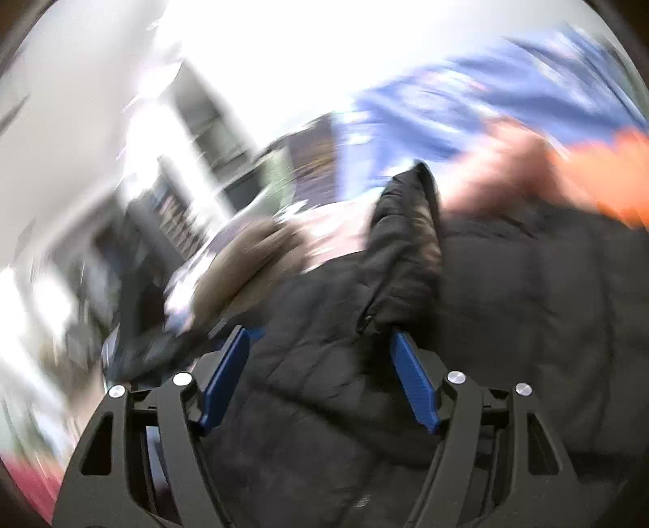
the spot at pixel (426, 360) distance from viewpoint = 84 mm
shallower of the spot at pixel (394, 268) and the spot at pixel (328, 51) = the spot at pixel (394, 268)
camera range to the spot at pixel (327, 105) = 1179 mm
